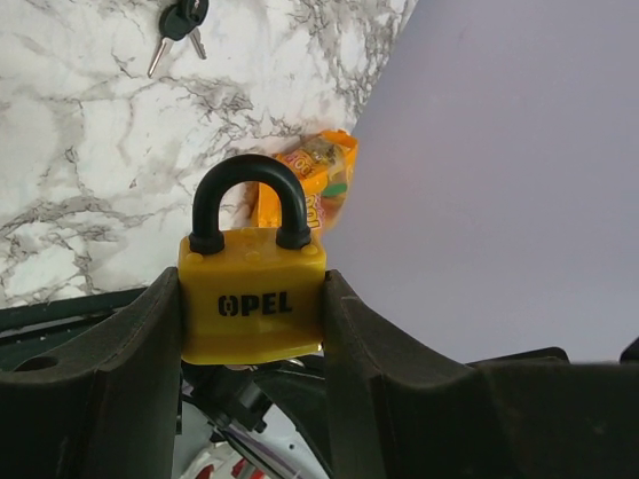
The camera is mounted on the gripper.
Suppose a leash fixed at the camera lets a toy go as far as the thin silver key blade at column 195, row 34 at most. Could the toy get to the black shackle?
yes
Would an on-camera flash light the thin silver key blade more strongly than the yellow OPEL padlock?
no
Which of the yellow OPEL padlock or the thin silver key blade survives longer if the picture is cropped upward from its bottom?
the thin silver key blade
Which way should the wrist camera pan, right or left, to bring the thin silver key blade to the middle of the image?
left
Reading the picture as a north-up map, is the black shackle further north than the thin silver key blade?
no
